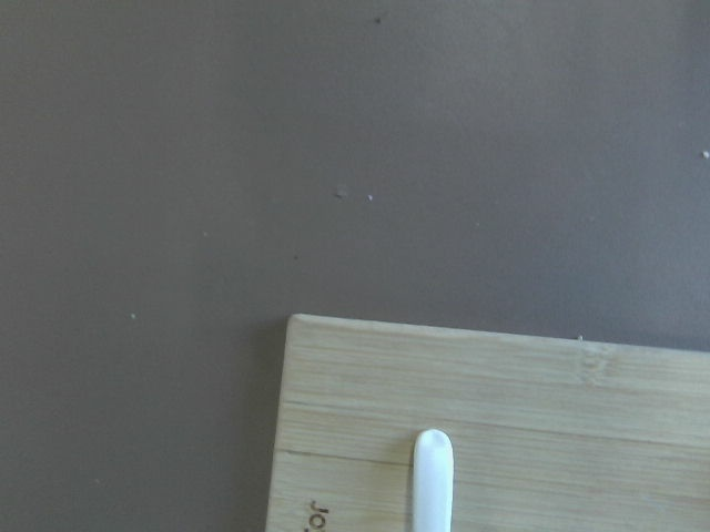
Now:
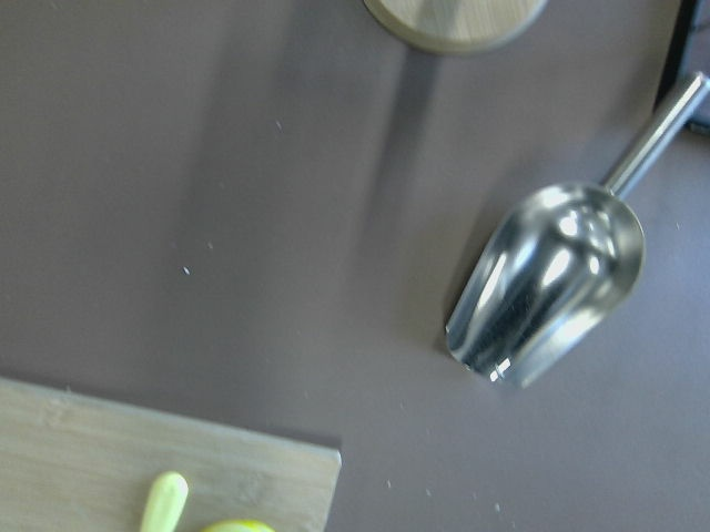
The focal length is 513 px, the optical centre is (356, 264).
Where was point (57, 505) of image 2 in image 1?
[621, 499]
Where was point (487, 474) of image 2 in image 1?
out of view
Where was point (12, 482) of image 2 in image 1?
[553, 471]
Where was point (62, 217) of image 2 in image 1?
[530, 108]
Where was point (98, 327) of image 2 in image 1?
[604, 246]
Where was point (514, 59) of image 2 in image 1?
out of view
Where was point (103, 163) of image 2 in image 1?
[570, 30]
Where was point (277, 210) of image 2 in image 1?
out of view
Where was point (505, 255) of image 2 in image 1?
out of view
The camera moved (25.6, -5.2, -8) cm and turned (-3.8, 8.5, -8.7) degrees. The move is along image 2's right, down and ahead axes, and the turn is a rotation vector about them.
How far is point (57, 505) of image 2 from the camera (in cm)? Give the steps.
In image 1: (621, 499)
Lens distortion: small
Without the rotation = (621, 499) rotated by (3.8, -8.5, 8.7) degrees = (493, 476)
Disparity in x = 493 − 57 = 436 px
Pixels from centre = 493 − 356 = 137 px
Depth = (focal length × move right − pixels from centre × move ahead) ÷ disparity = (513 × 25.6 − 137 × (-8)) ÷ 436 = (13132.8 − (-1096)) ÷ 436 = 14228.8 ÷ 436 = 32.6 cm
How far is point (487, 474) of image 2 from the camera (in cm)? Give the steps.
In image 1: out of view, so can't triangulate
Depth by eye ≈ 36.6 cm
